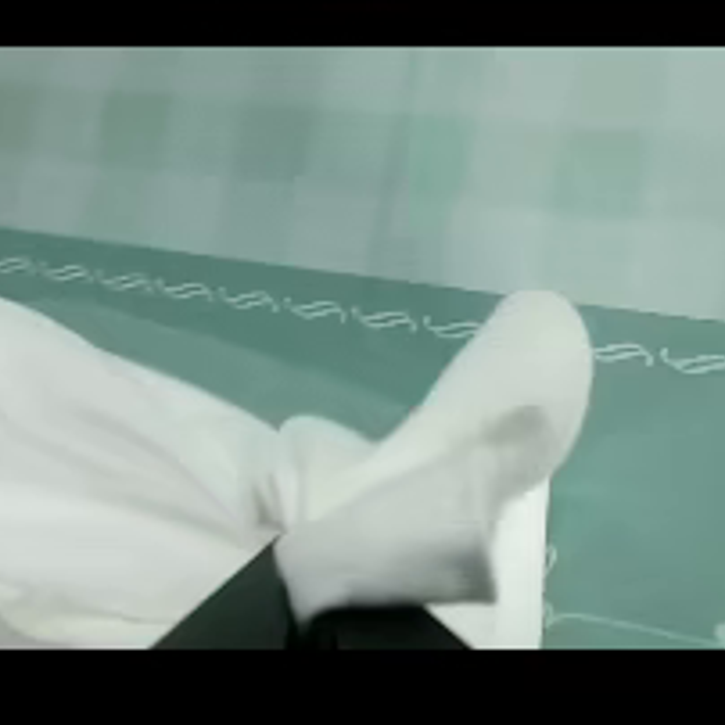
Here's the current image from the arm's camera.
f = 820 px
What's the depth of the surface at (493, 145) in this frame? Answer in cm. 41.7 cm.
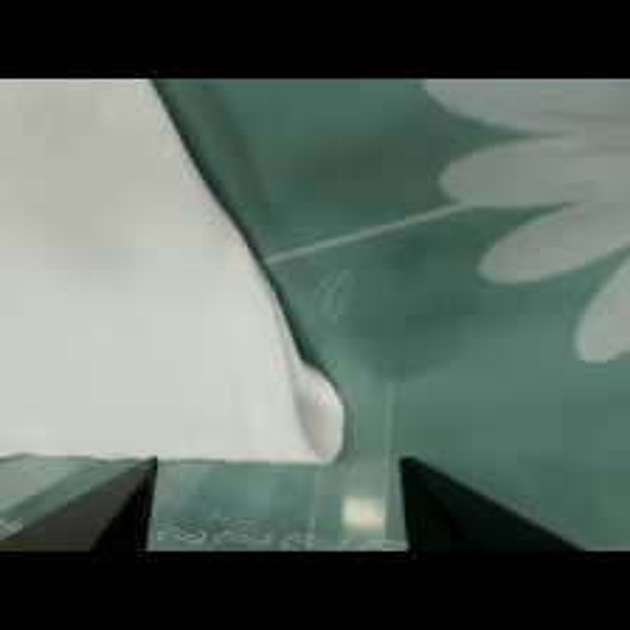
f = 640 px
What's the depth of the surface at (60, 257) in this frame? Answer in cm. 23.4 cm.
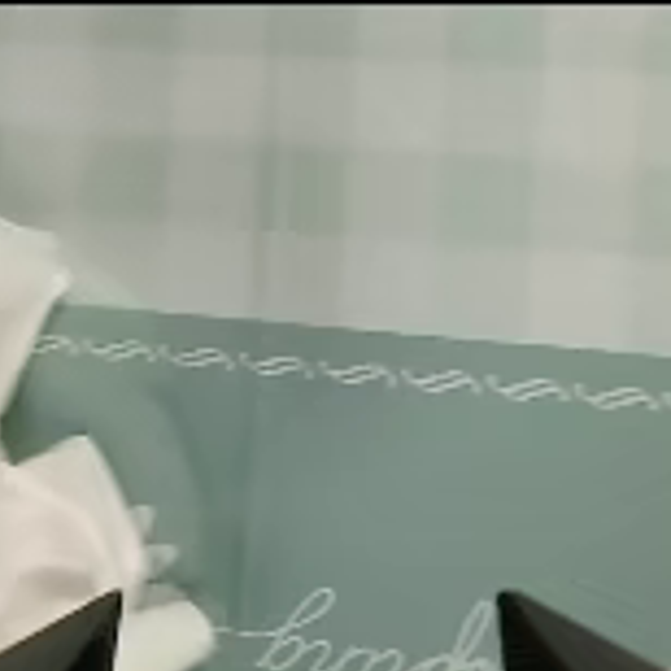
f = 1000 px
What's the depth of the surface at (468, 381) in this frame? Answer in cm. 43.6 cm.
